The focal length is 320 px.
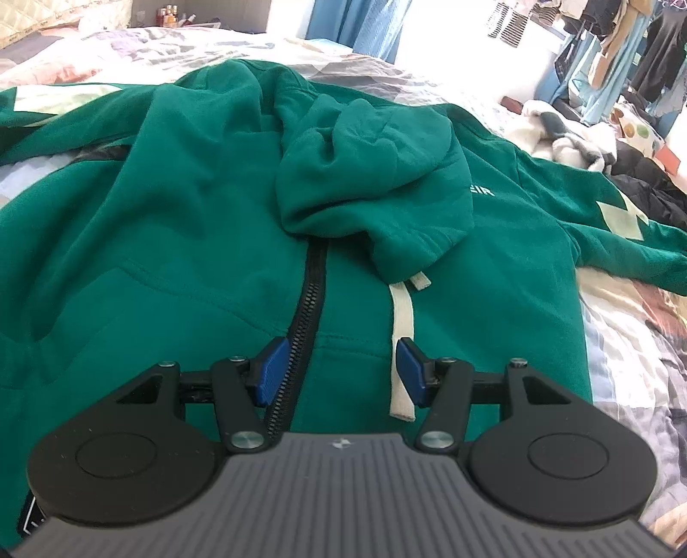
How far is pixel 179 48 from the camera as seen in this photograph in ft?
1.713

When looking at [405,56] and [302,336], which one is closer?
[302,336]

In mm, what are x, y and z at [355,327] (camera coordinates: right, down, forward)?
(6, 31, 187)

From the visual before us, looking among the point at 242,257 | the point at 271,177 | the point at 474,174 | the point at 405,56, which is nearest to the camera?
the point at 242,257

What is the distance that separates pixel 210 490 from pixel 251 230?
19.5 cm

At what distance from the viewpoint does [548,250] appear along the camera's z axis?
0.281 m

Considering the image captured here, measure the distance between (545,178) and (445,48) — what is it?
2033mm

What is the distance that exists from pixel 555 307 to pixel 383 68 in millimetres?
689

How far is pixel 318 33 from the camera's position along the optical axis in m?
1.713

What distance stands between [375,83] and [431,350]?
0.578m

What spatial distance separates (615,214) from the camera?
36.7 cm

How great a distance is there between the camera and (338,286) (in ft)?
0.672

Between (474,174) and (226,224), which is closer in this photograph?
(226,224)

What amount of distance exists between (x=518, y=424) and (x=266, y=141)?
328 millimetres

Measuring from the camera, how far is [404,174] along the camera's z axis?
25.9 centimetres

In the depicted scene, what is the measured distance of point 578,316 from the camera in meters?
0.224

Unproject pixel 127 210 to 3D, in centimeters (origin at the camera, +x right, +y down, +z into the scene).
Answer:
(-13.8, -4.1, 16.8)

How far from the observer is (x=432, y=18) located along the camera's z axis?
1.607 metres

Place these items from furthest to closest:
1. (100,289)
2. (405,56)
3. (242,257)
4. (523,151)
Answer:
(405,56)
(523,151)
(242,257)
(100,289)

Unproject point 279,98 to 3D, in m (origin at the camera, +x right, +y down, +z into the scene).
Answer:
(-0.086, -0.233, 0.375)

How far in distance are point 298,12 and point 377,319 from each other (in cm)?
193.9

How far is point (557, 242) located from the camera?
29.2 cm

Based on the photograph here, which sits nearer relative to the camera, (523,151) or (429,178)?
(429,178)
